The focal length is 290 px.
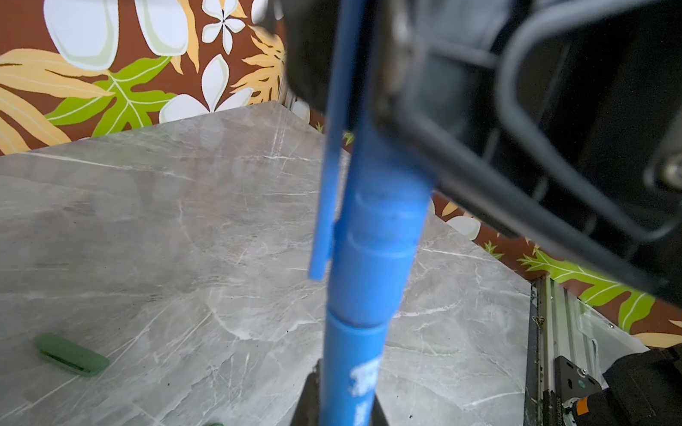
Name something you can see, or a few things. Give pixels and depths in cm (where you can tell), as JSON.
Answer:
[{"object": "blue pen", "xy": [346, 388], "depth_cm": 5.4}, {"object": "blue cap", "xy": [374, 240]}]

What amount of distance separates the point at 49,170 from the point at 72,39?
0.16 m

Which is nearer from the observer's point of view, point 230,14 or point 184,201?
point 184,201

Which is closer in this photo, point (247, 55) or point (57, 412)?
point (57, 412)

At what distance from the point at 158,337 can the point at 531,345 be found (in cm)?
53.2

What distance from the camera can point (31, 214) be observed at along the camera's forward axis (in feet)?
1.05

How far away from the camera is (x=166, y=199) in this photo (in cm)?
40.6

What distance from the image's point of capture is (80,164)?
39.2 cm

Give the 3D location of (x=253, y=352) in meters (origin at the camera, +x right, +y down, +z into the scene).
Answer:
(-0.094, 0.141, 0.304)

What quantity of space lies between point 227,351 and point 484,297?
0.43m

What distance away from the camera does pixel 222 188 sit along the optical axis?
0.46m

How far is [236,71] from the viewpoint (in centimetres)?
60.9

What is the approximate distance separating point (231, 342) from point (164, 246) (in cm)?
14.5

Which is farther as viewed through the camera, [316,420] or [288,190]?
[288,190]

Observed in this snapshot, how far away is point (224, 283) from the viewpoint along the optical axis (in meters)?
0.35

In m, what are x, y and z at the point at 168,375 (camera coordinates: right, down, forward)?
(-0.163, 0.144, 0.263)

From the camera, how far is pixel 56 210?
0.34 m

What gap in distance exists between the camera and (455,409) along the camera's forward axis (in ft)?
1.13
